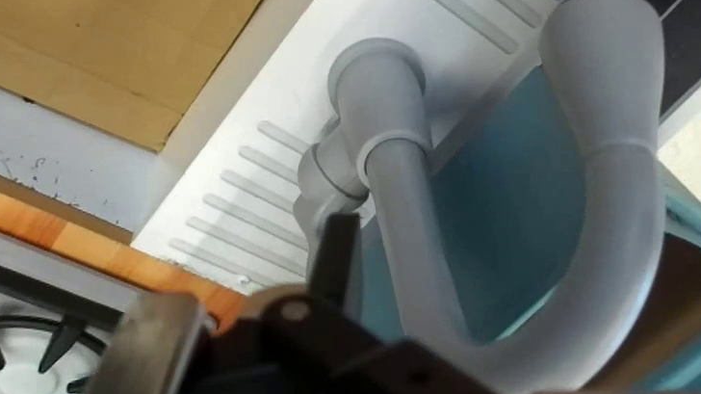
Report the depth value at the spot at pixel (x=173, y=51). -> roughly 44.8 cm
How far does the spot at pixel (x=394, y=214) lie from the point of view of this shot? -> roughly 27.2 cm
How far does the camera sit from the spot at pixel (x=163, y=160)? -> roughly 47.4 cm
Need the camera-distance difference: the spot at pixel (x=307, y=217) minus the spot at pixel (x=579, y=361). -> roughly 15.4 cm
